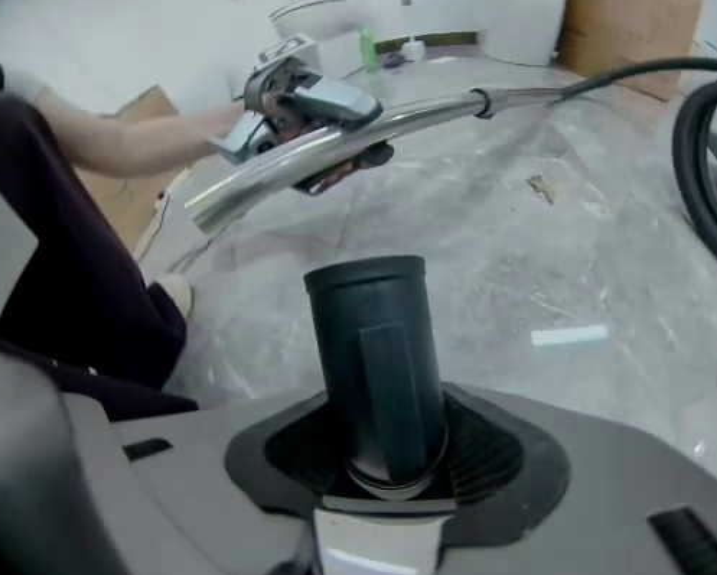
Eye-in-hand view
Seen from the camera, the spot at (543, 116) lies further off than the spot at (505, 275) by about 9.8 cm.
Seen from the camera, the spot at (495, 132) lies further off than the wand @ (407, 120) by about 14.7 cm.
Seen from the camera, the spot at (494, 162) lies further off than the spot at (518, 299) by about 9.2 cm.
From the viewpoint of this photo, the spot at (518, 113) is 32.7 cm away.
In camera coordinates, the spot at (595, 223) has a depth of 17.8 cm.
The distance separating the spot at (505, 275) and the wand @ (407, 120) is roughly 18.9 cm.
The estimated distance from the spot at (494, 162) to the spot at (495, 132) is 11.7 cm.
